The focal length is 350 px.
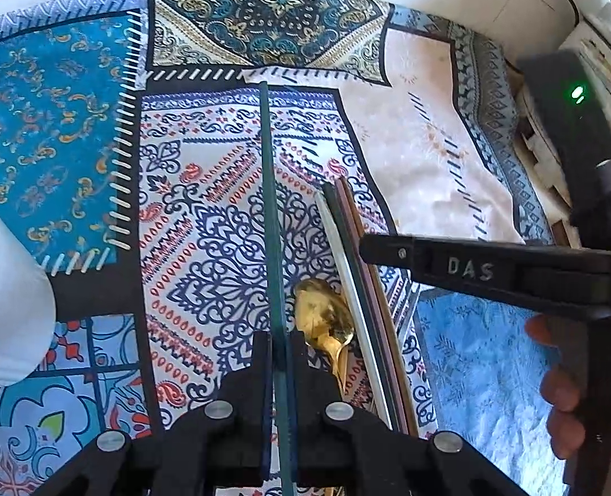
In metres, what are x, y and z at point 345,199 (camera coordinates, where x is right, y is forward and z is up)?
(0.027, 0.228, 0.032)

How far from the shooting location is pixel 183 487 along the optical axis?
0.169ft

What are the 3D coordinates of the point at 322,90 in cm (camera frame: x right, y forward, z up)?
(1.7, 29.2, 14.2)

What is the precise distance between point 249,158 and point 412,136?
0.163m

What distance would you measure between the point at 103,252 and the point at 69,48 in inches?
8.81

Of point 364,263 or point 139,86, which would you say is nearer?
point 364,263

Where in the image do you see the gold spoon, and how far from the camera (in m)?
(325,315), 0.206 m

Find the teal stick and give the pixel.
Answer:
[271,229]

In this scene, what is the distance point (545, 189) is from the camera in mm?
370

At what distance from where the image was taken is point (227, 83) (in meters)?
0.267

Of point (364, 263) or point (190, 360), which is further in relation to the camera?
point (364, 263)

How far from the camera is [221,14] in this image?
267 millimetres

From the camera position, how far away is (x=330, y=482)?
67 mm

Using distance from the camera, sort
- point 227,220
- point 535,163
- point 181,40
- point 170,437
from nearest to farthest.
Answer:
point 170,437
point 227,220
point 181,40
point 535,163

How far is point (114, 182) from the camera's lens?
19.9 centimetres

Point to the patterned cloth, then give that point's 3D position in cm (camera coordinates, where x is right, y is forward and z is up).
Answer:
(52, 128), at (-18.8, 20.0, 9.2)

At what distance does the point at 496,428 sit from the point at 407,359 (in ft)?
0.346

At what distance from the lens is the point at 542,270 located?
0.300 feet

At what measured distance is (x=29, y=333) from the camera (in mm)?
125
